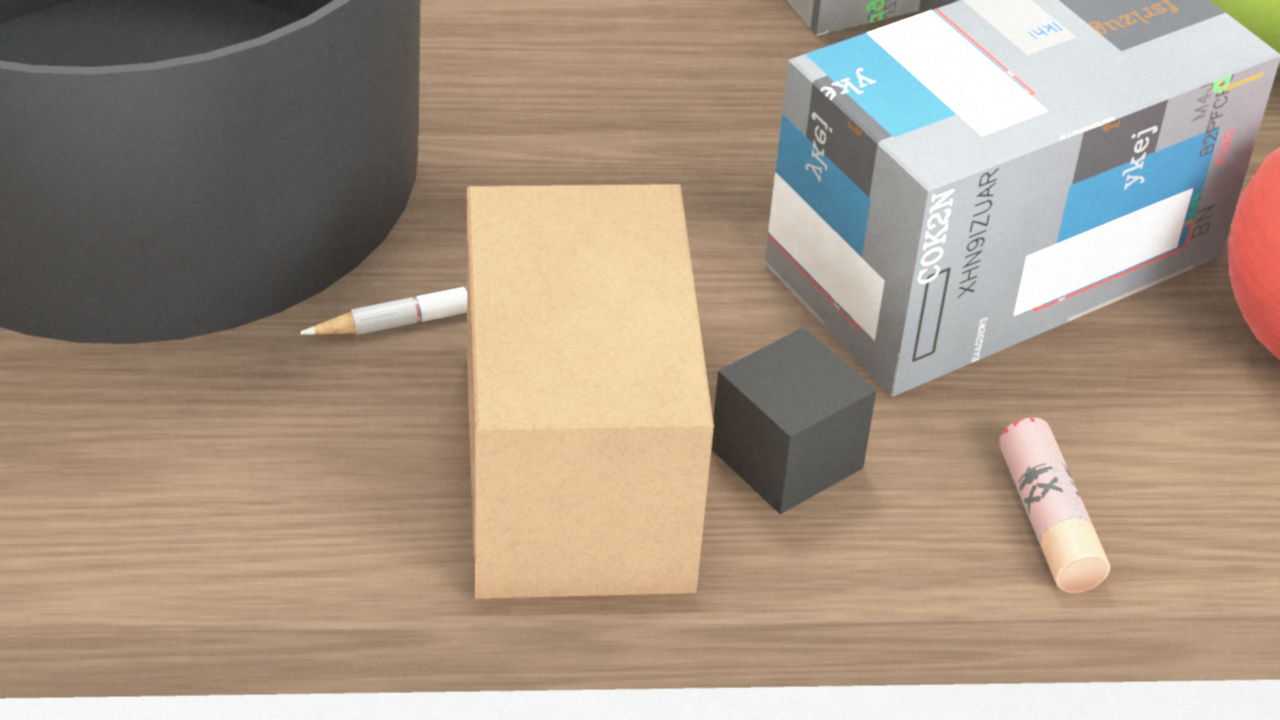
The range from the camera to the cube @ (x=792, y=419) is 60 centimetres.
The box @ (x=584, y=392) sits 56 centimetres from the camera.
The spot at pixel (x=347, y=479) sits 62 centimetres from the camera.
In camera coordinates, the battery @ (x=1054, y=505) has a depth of 61 centimetres.
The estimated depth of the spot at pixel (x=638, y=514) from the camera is 57 centimetres.
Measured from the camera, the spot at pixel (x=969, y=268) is 63 centimetres away.
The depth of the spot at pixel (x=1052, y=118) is 62 centimetres.
